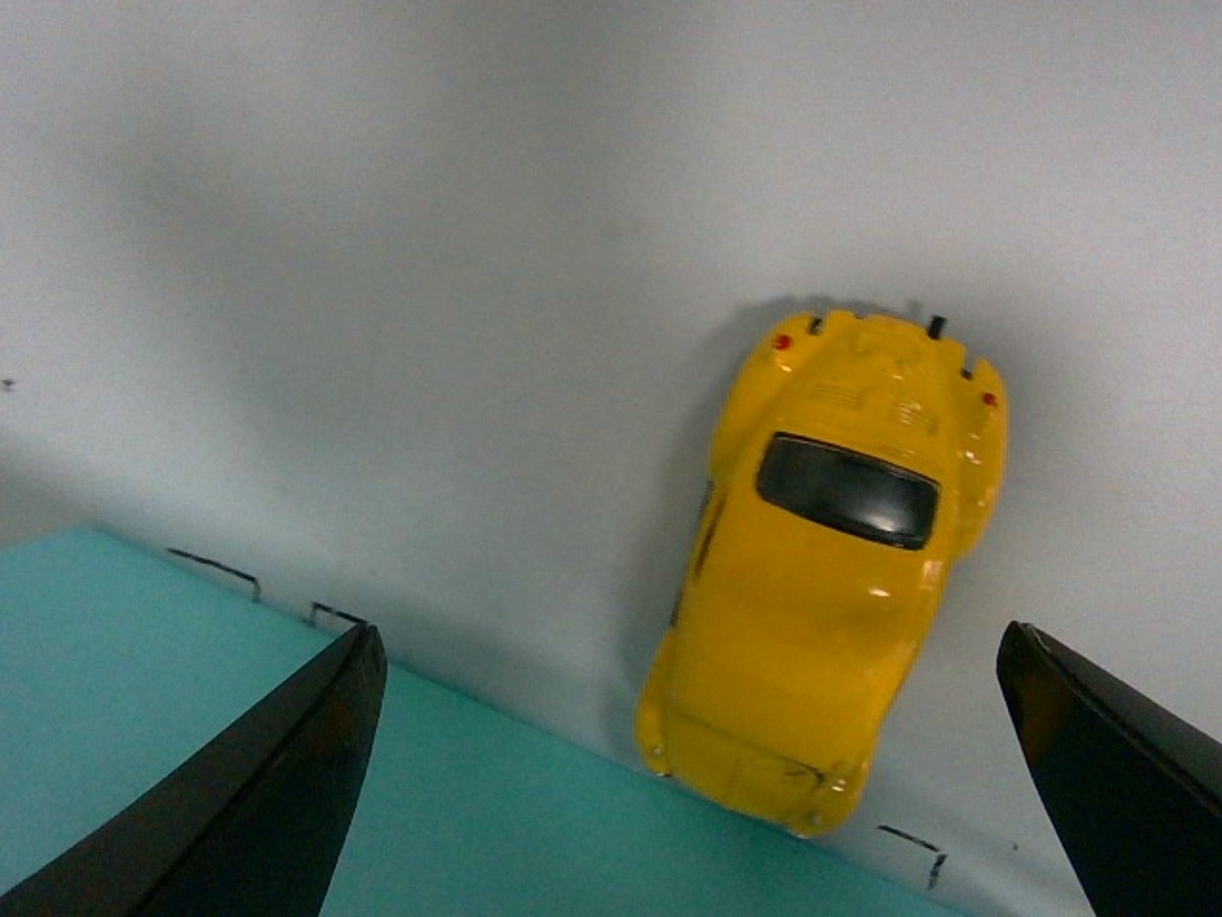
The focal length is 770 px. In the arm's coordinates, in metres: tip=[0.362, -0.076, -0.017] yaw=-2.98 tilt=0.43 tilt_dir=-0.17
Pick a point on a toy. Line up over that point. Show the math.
Toy: at (831, 562)
Where the gripper would land: (713, 572)
Offset right in the picture ≈ 0.017 m
Offset up in the picture ≈ 0.006 m
Picture right, in the arm's axes = (cos(yaw), sin(yaw)) = (cos(-2.98), sin(-2.98)) = (-0.987, -0.161)
Picture up, in the arm's axes = (-sin(yaw), cos(yaw)) = (0.161, -0.987)
Move = offset right · picture right + offset up · picture up = 0.017 · (-0.987, -0.161) + 0.006 · (0.161, -0.987) = (-0.016, -0.009) m
New position = tip + move = (0.362, -0.076) + (-0.016, -0.009) = (0.346, -0.085) m
Length of the move = √((-0.016)² + (-0.009)²) = 0.018 m
Lined up already (within 0.02 m)? 0.018 < 0.02, so yes
